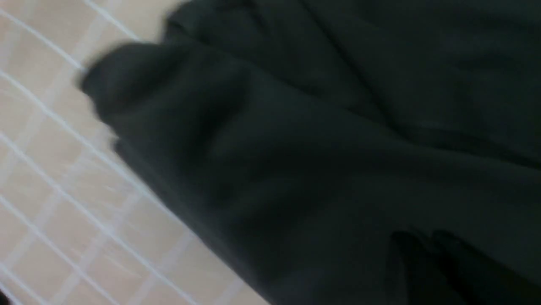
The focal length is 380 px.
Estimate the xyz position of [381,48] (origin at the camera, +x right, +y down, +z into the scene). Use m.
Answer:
(0.058, -0.061, 0.212)

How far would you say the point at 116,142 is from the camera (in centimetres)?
24.9

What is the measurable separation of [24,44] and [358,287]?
27.2cm

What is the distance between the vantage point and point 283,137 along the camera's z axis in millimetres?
213

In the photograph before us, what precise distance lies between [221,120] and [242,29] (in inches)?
2.15

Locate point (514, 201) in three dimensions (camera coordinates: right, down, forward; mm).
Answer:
(127, 23, 207)

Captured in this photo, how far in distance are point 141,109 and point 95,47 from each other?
0.07 meters

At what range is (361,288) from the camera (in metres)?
0.22

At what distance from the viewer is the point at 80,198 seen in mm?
270

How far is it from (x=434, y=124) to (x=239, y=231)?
12.3 centimetres

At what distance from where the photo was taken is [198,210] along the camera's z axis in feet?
0.73

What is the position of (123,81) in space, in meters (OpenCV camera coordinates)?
(-0.089, -0.045, 0.224)

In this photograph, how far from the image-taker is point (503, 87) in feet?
0.67

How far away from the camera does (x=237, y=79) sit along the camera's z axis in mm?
219

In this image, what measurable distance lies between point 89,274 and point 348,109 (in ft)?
0.71

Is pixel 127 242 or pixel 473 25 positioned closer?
pixel 473 25

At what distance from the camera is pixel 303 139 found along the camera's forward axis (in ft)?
0.70

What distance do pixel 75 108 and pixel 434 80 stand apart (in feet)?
0.75

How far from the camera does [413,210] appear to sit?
8.47 inches
